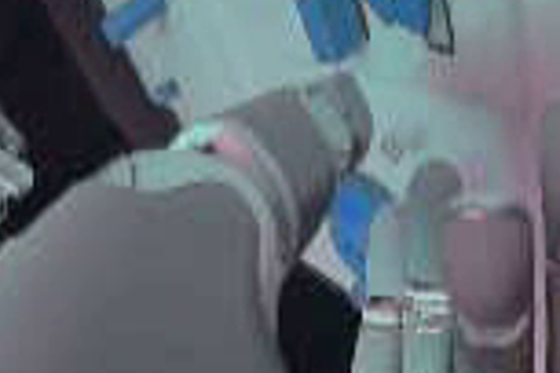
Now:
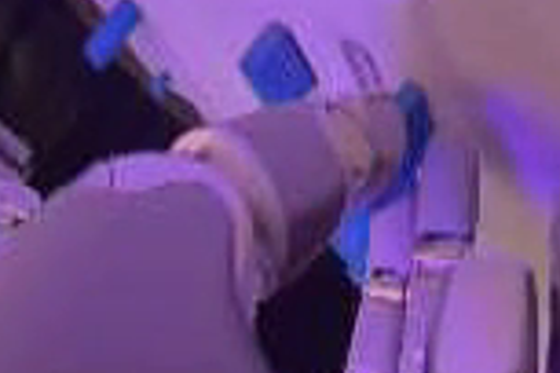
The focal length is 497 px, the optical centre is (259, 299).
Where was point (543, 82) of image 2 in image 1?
out of view
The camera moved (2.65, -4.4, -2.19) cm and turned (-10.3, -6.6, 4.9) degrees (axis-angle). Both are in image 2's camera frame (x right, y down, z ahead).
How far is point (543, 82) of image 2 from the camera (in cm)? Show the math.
In image 1: out of view, so can't triangulate
Depth ~ 8.7 cm
